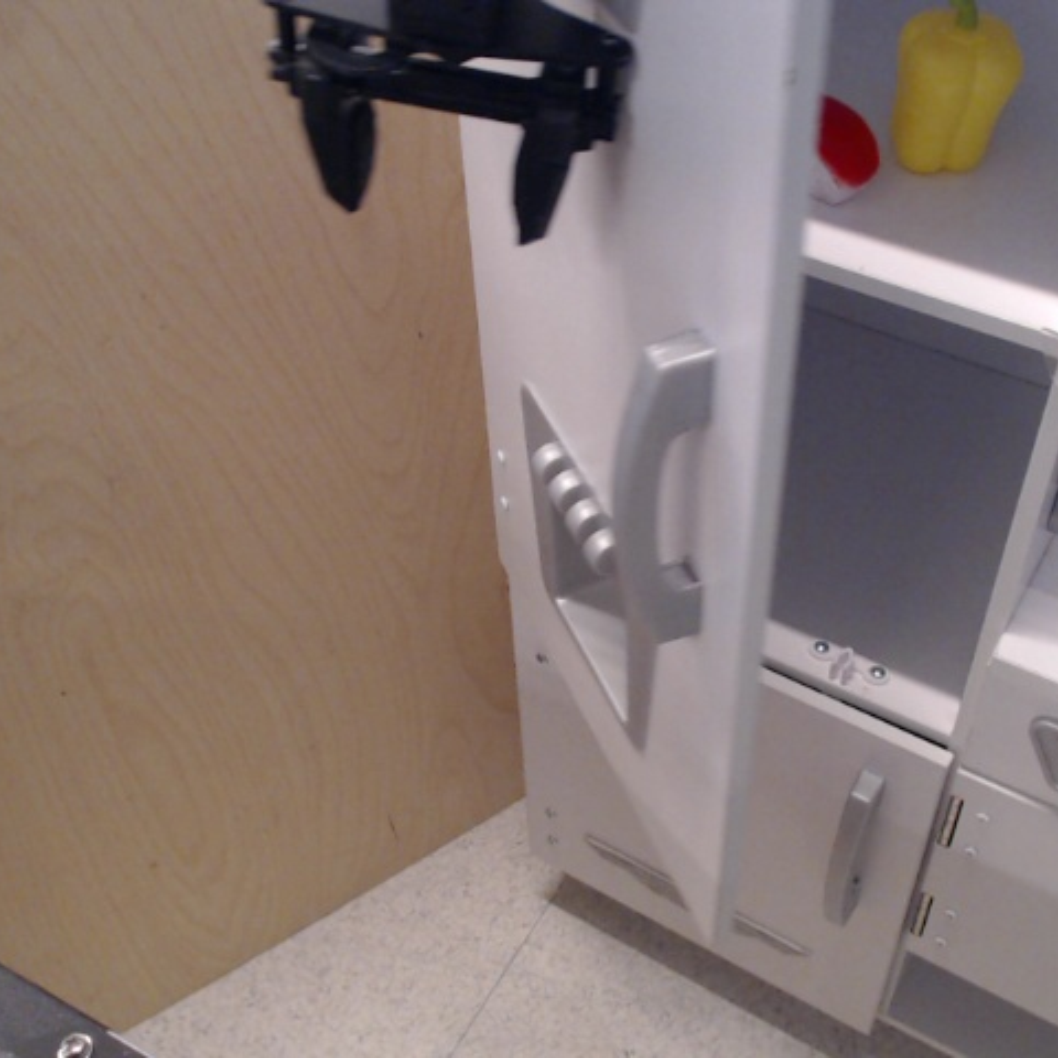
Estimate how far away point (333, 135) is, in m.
0.391
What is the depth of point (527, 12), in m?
0.378
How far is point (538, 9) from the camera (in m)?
0.379
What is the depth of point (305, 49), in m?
0.379
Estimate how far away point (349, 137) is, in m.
0.392
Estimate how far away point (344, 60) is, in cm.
38.4
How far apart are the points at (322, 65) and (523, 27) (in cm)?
5.7
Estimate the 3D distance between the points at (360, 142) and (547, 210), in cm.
6.1
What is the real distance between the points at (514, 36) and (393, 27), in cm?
3.3
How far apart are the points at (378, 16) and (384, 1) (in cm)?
0.8
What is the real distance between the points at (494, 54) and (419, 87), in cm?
3.0
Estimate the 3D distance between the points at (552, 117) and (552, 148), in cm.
1.0
